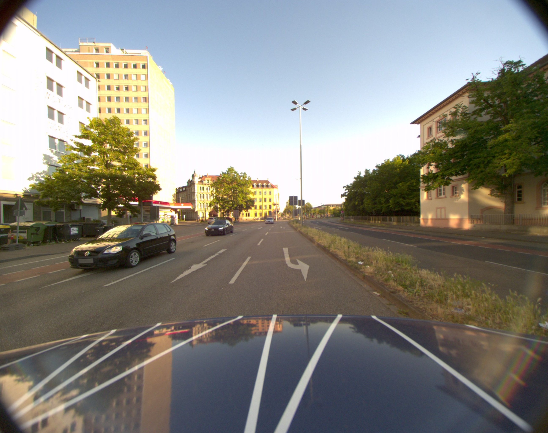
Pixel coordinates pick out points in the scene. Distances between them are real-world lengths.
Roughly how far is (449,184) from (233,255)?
66.0ft

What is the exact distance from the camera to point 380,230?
20.0m

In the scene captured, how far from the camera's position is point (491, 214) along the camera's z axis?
17.3m

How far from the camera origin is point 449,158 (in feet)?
51.9

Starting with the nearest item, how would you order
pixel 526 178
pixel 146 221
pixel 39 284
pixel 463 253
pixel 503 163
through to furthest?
pixel 39 284 → pixel 463 253 → pixel 503 163 → pixel 526 178 → pixel 146 221

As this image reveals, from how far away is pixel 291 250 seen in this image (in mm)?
9462

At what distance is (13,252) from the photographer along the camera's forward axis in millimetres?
10522

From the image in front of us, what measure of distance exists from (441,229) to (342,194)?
2855cm

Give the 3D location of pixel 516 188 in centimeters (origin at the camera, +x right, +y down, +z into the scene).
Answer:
(2158, -271, 1720)

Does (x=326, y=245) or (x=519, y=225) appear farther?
(x=519, y=225)

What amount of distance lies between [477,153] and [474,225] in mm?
6151

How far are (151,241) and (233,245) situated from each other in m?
4.62

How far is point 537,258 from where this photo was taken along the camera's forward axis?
7.23 metres

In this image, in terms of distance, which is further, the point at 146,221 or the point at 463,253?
the point at 146,221

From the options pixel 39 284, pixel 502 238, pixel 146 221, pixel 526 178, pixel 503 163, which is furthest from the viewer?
pixel 146 221

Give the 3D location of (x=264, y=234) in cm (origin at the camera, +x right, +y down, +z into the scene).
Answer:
(-100, 147, 1806)

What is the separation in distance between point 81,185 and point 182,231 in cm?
1075

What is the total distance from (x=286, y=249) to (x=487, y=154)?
16.5 m

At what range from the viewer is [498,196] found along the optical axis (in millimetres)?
15857

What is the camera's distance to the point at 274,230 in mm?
22804

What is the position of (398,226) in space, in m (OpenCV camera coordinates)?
(16.55, 1.01, 25.78)

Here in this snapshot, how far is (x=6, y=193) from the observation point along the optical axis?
15045 mm

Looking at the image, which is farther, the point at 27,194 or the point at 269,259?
the point at 27,194
